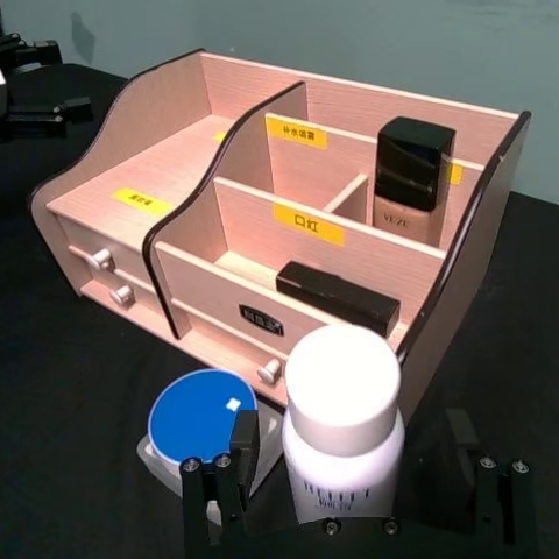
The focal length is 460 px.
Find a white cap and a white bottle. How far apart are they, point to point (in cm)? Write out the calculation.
White cap: pixel (341, 375), depth ≈ 14.0 cm
White bottle: pixel (341, 433), depth ≈ 13.4 cm
Offset in the image plane ≈ 1.6 cm
Depth offset = 14.0 - 13.4 = 0.6 cm
Total distance = √(offset in the image plane² + depth offset²) = √(1.6² + 0.6²) = 1.7 cm
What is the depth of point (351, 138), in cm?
29.3
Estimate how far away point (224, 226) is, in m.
0.32
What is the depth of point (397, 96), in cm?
31.6
